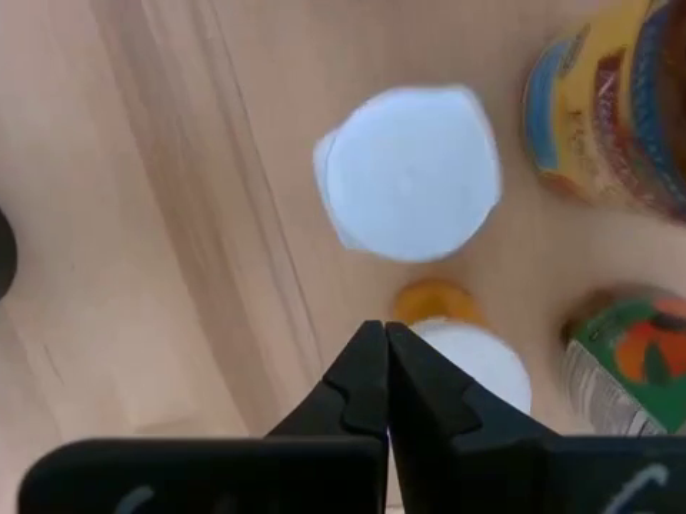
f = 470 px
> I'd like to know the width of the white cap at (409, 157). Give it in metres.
0.041 meters, roughly.
